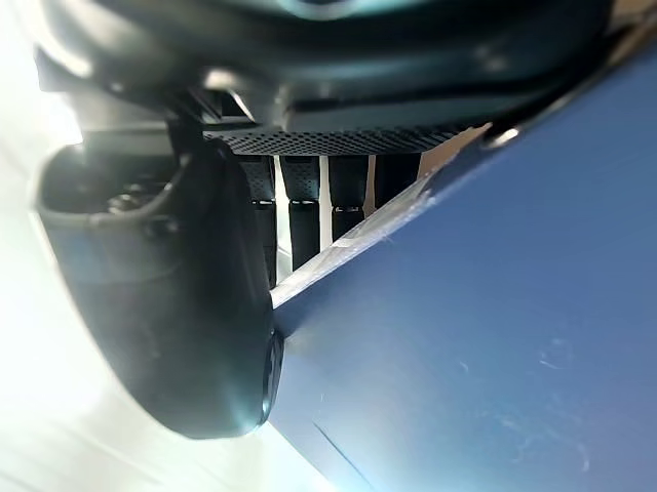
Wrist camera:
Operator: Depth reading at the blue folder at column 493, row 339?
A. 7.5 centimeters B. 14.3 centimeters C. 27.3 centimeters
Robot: A.
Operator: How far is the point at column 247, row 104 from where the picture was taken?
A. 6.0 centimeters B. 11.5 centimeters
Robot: A.
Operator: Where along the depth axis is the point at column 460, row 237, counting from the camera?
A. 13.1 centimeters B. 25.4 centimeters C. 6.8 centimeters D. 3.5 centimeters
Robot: C.
